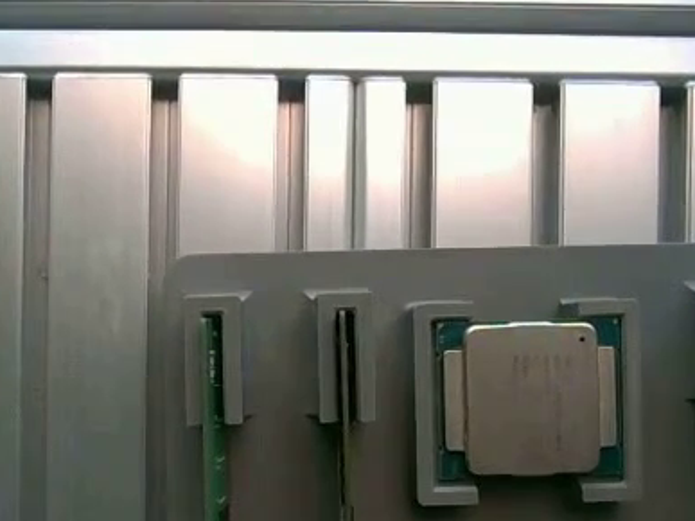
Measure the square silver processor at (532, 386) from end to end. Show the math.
Real span ≈ 4.3 cm
Edge pixels: (532, 324), (532, 475)
Span in the image = 475 − 324 = 151 px
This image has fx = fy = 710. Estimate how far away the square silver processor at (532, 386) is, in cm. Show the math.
Distance from the camera = focal length × real span / span in the image = 710 × 4.3 / 151 = 20.2 cm
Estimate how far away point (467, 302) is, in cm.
20.4
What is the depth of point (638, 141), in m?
0.220
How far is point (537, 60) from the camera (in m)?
0.220
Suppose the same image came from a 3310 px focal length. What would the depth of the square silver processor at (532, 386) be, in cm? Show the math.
Distance from the camera = focal length × real span / span in the image = 3310 × 4.3 / 151 = 94.3 cm
